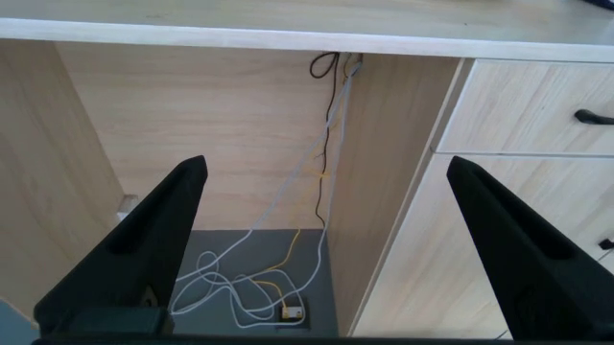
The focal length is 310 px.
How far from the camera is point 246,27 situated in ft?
0.94

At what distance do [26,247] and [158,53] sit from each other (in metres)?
0.53

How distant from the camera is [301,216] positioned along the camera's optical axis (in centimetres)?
123.4

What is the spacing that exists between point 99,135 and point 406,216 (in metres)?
0.90

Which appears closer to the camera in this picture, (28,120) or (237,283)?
(28,120)

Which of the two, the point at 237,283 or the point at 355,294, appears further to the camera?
the point at 237,283

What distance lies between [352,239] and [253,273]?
47.4 cm

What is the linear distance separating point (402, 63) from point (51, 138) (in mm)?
801

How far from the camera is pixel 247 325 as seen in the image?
1034mm

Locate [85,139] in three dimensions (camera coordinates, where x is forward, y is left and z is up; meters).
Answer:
(0.879, 0.611, 0.103)

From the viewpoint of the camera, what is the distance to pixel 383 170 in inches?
23.97

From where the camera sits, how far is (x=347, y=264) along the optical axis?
90.4 cm

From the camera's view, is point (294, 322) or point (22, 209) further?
point (294, 322)

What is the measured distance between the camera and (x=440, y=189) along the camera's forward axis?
447 millimetres

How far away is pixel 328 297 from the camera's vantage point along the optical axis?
3.620 ft

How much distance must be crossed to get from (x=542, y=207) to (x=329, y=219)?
2.472 feet

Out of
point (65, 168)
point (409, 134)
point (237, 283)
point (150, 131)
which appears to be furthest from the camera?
point (237, 283)

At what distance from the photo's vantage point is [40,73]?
28.31 inches

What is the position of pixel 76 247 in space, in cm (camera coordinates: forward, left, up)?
(87.5, 63.5, -19.7)

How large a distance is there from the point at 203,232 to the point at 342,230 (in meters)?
0.58

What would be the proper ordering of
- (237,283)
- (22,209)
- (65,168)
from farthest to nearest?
(237,283) > (65,168) > (22,209)

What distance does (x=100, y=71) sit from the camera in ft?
2.64

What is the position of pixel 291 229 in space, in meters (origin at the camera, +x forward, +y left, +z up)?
(1.267, 0.060, -0.211)
